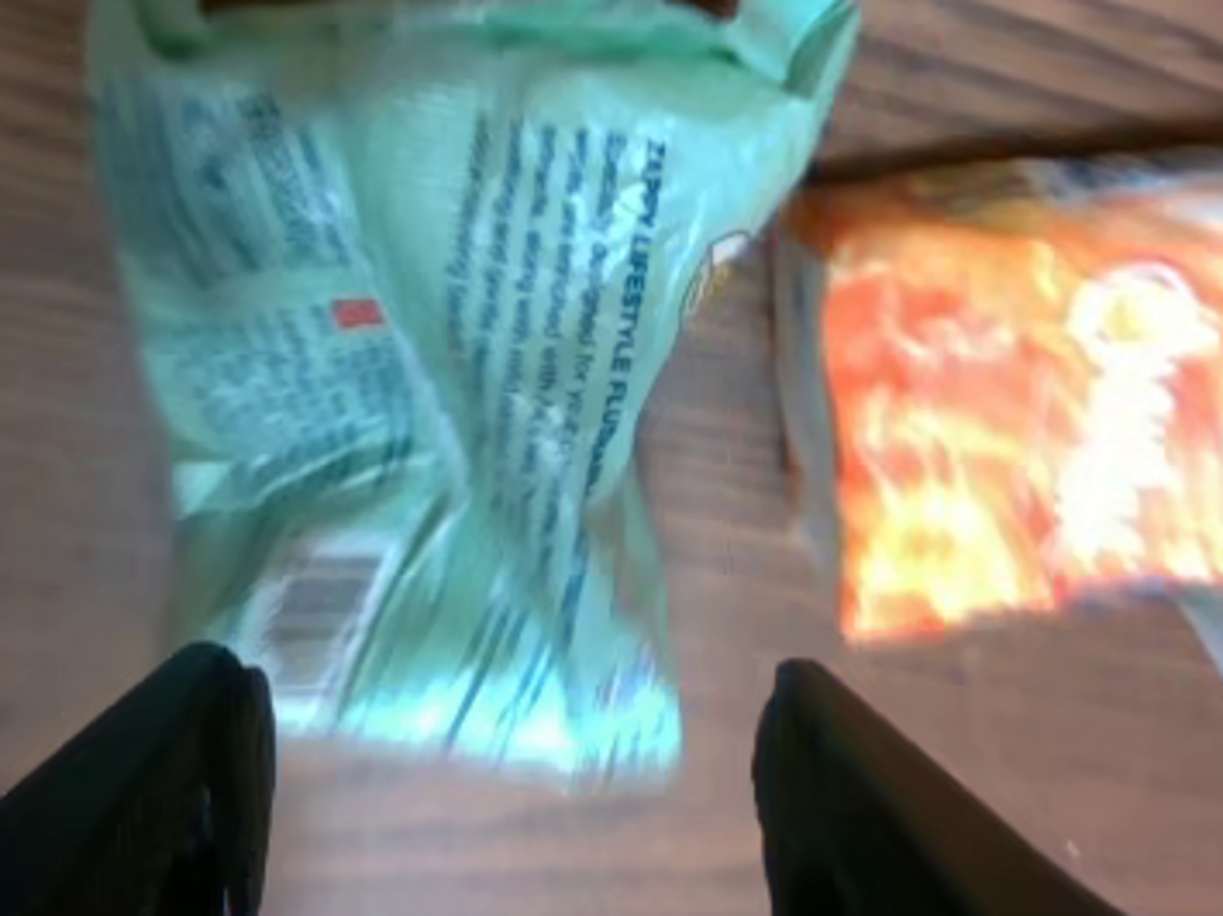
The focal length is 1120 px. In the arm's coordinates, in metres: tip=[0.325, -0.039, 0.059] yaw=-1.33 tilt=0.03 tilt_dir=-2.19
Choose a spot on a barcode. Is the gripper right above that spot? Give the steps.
Barcode: at (308, 611)
Where the gripper would land: (492, 346)
Gap right in the image ~ -0.024 m
Gap up in the image ~ -0.030 m
Image right, in the arm's axes = (cos(yaw), sin(yaw)) = (cos(-1.33), sin(-1.33)) = (0.238, -0.971)
Image up, in the arm's axes = (-sin(yaw), cos(yaw)) = (0.971, 0.238)
Move = gap right * image right + gap up * image up = -0.024 * (0.238, -0.971) + (-0.030) * (0.971, 0.238) = (-0.035, 0.016) m
Goal = tip + move = (0.325, -0.039) + (-0.035, 0.016) = (0.290, -0.023) m
Length of the move = sqrt((-0.035)**2 + 0.016**2) = 0.038 m
Lined up (within 0.02 m)? 0.038 >= 0.02, so no
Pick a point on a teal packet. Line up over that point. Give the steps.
Teal packet: at (446, 180)
Where the gripper would land: (492, 346)
Gap right in the image ~ -0.004 m
Gap up in the image ~ 0.038 m
Image right, in the arm's axes = (cos(yaw), sin(yaw)) = (cos(-1.33), sin(-1.33)) = (0.238, -0.971)
Image up, in the arm's axes = (-sin(yaw), cos(yaw)) = (0.971, 0.238)
Move = gap right * image right + gap up * image up = -0.004 * (0.238, -0.971) + 0.038 * (0.971, 0.238) = (0.036, 0.013) m
Goal = tip + move = (0.325, -0.039) + (0.036, 0.013) = (0.361, -0.026) m
Length of the move = sqrt(0.036**2 + 0.013**2) = 0.038 m
Already lined up (within 0.02 m)? 0.038 >= 0.02, so no
